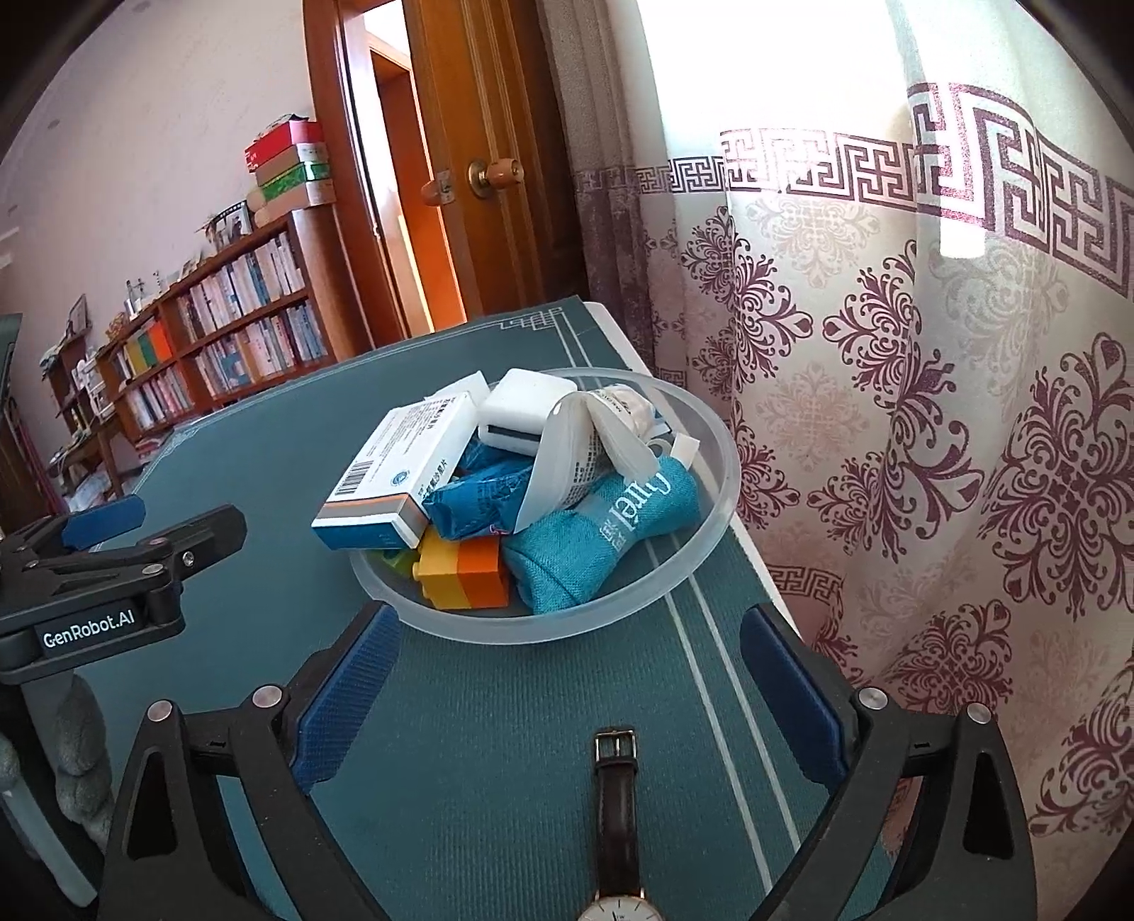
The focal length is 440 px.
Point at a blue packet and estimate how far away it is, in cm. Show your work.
Pixel: (483, 496)
Endpoints: (434, 527), (528, 485)
Apparent size = √((528 − 434)² + (527 − 485)²) = 103 px
True size ≈ 4.6 cm
Distance = focal length × true size ÷ apparent size = 440 × 4.6 ÷ 103 = 19.7 cm
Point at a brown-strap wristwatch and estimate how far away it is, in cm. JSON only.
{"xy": [615, 801], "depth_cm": 11.7}
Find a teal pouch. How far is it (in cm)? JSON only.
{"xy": [603, 539], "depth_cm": 18.8}
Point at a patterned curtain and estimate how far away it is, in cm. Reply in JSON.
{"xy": [922, 426], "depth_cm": 12.3}
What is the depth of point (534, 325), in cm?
52.6
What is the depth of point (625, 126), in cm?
62.4
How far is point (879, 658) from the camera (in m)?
0.185
